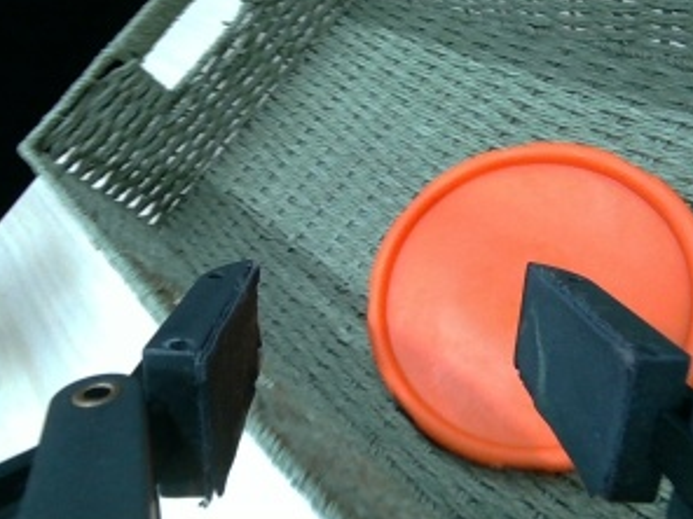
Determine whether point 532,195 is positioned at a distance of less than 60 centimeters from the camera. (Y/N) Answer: Y
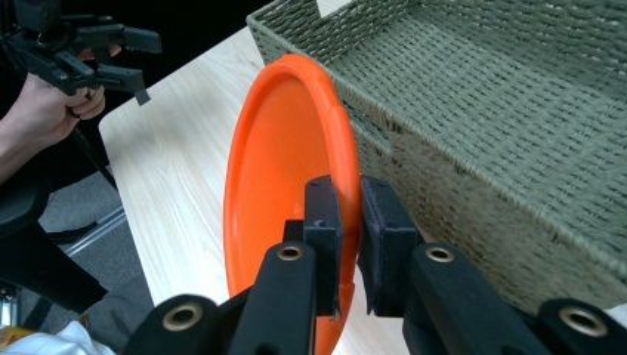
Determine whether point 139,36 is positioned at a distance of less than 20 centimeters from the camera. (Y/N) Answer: N
